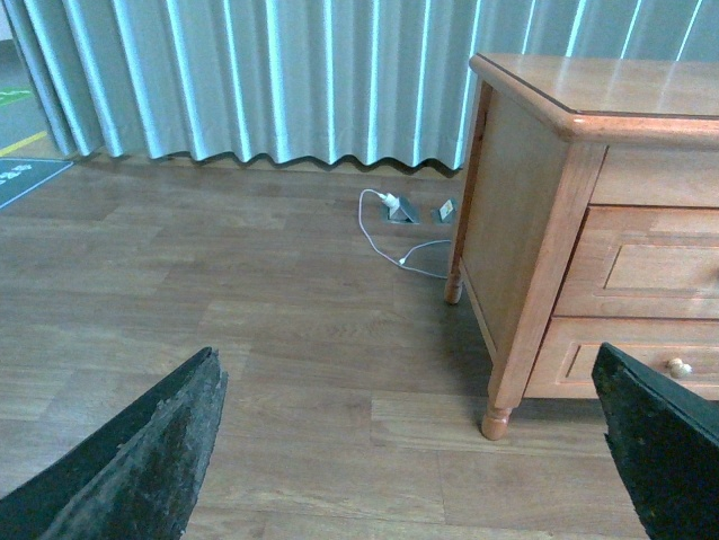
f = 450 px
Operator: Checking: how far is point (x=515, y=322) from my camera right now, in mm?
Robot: 574 mm.
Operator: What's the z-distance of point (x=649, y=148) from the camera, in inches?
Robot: 17 in.
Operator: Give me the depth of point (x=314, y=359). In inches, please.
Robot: 34 in.
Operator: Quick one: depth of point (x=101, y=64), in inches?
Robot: 60 in.
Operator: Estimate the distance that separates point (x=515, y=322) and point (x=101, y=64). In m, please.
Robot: 1.62 m.
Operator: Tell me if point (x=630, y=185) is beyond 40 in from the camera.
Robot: No.
